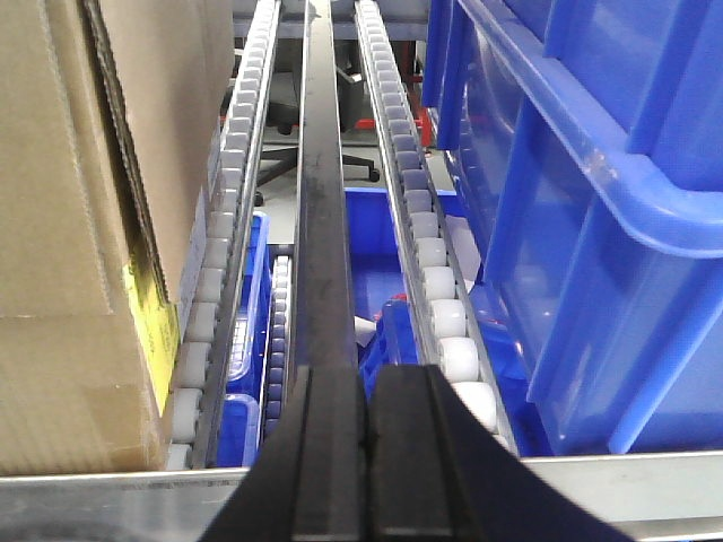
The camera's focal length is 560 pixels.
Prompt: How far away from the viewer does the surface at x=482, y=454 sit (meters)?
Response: 0.079 meters.

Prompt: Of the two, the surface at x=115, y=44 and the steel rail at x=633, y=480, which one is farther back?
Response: The steel rail at x=633, y=480.

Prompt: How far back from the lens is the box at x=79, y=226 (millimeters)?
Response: 189 millimeters.

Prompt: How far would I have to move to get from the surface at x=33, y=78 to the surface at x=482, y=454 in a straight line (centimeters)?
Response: 15.8 centimeters.

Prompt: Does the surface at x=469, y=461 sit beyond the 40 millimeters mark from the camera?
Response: Yes.

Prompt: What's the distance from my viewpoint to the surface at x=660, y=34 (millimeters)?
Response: 205 millimeters.

